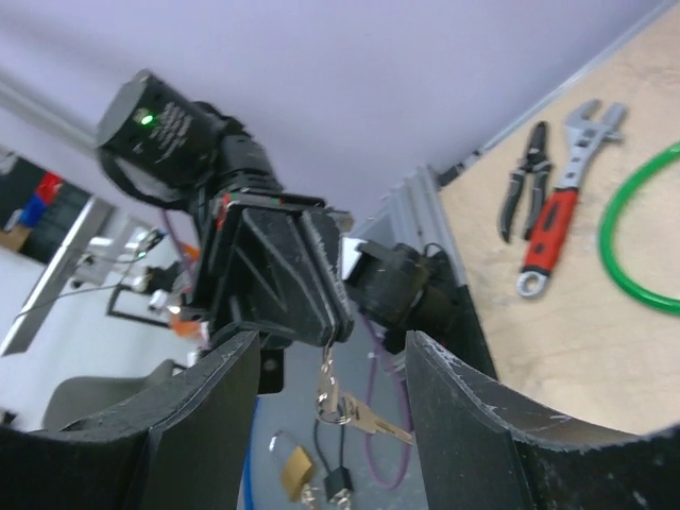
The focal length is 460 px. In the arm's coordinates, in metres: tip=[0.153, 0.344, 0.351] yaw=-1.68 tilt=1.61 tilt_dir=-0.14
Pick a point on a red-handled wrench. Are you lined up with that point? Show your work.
Red-handled wrench: pixel (557, 228)
Going straight down, the gripper lands: below the image
Error right in the image ≈ 0.019 m
Error up in the image ≈ 0.290 m
Image right, in the arm's axes = (cos(yaw), sin(yaw)) = (cos(-1.68), sin(-1.68)) = (-0.109, -0.994)
Image up, in the arm's axes = (-sin(yaw), cos(yaw)) = (0.994, -0.109)
Move = error right × image right + error up × image up = 0.019 × (-0.109, -0.994) + 0.290 × (0.994, -0.109) = (0.286, -0.050) m
New position = tip + move = (0.153, 0.344) + (0.286, -0.050) = (0.439, 0.294) m
Distance to move = √(0.286² + (-0.050)²) = 0.290 m
Lined up (within 0.02 m)? 0.290 ≥ 0.02, so no
